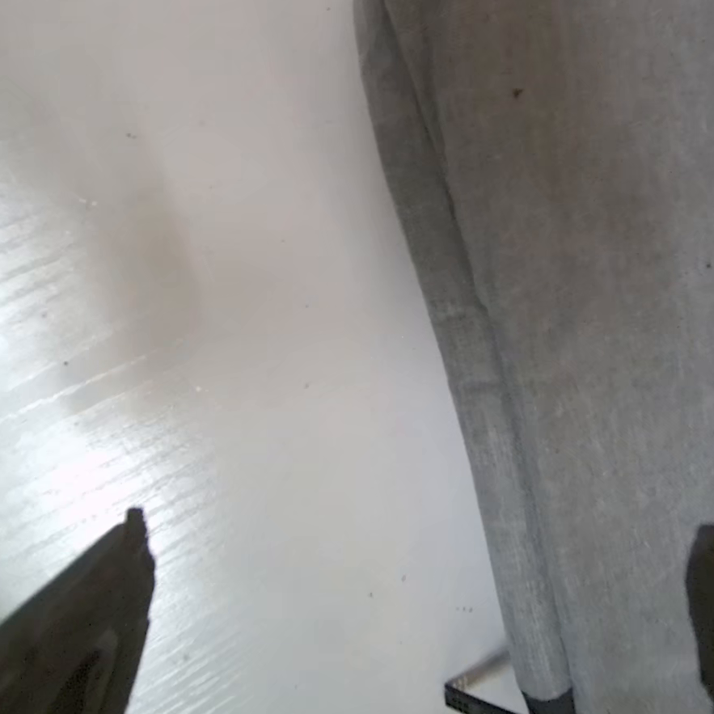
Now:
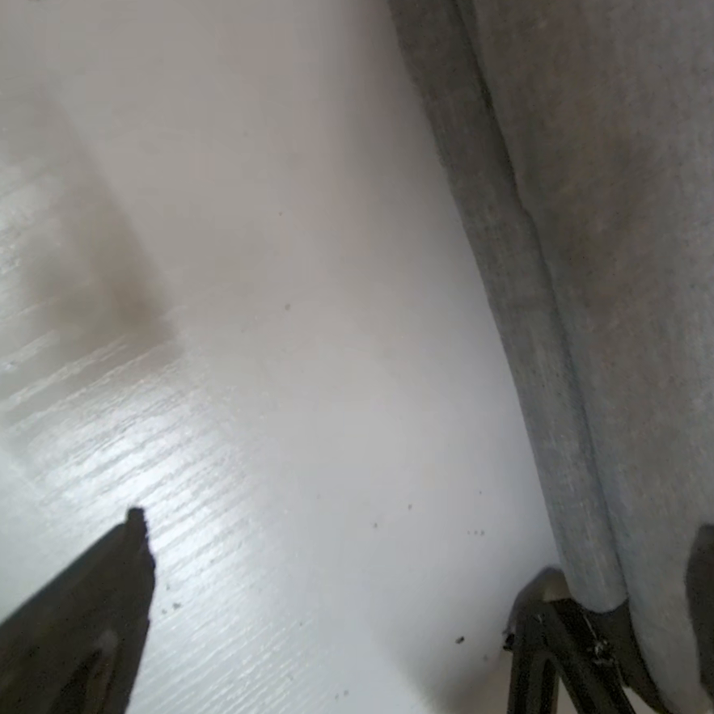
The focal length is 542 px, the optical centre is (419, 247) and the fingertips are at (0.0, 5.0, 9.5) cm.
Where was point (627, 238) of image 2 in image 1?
[572, 337]
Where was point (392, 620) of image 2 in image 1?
[380, 692]
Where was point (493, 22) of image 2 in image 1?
[458, 152]
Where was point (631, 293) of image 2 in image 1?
[576, 386]
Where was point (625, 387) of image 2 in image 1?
[568, 473]
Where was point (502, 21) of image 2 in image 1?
[465, 152]
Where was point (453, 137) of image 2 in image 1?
[421, 239]
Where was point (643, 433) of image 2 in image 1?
[586, 519]
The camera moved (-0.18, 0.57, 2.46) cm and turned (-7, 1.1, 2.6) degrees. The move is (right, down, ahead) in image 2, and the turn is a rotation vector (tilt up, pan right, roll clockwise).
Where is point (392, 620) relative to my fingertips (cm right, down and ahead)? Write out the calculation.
In image 1: (380, 692)
Lens distortion: small, but non-square pixels can throw off triangulation
Depth by eye ≈ 17.4 cm
Right of the camera ≈ -0.9 cm
Down from the camera ≈ 11.2 cm
Offset = (right, down, depth) − fingertips = (-0.9, 11.2, 17.4) − (0.0, 5.0, 9.5) = (-0.9, 6.2, 7.9) cm
If I closed now, would that point be between the fingertips? no
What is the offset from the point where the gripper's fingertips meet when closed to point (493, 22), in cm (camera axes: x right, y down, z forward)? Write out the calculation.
In image 1: (458, 152)
Lens distortion: small, but non-square pixels can throw off triangulation
Depth by eye ≈ 10.7 cm
Right of the camera ≈ 1.5 cm
Down from the camera ≈ -4.2 cm
Offset = (right, down, depth) − fingertips = (1.5, -4.2, 10.7) − (0.0, 5.0, 9.5) = (1.5, -9.2, 1.2) cm
If I closed now, would that point be between the fingertips? no
